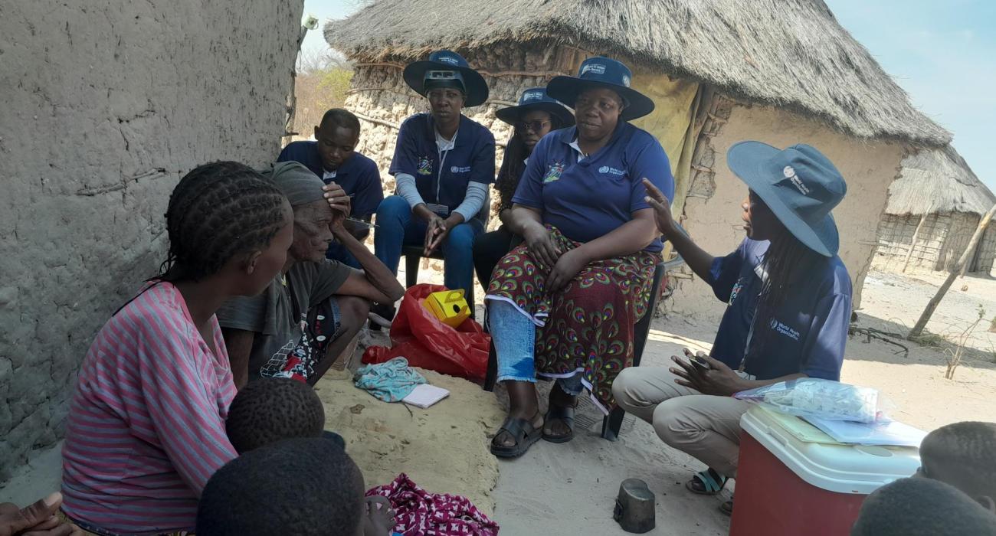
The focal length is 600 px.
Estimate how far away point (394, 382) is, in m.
3.14
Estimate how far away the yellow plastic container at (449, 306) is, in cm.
362.3
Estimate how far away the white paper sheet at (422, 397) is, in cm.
306.6
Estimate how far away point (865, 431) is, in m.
1.79
